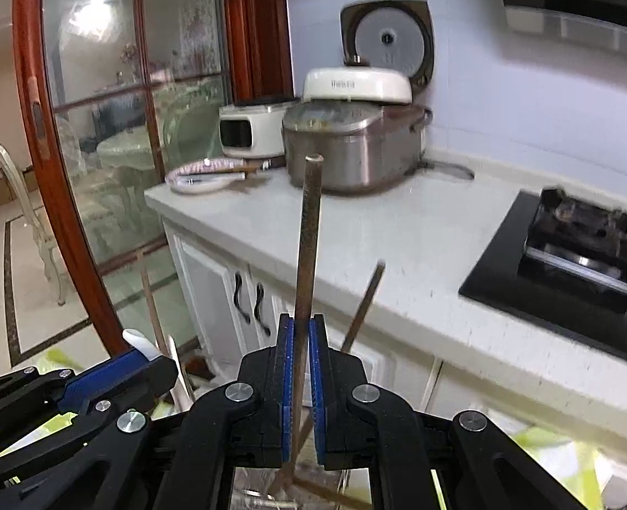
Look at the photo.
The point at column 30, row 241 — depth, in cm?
243.3cm
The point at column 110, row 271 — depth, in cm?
92.0cm
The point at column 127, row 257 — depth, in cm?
96.4cm
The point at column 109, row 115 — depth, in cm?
76.8cm
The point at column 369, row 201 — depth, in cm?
64.9cm
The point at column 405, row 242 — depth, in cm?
50.7cm
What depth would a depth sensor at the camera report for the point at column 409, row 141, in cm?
67.2cm
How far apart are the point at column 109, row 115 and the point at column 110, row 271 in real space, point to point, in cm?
46.7cm
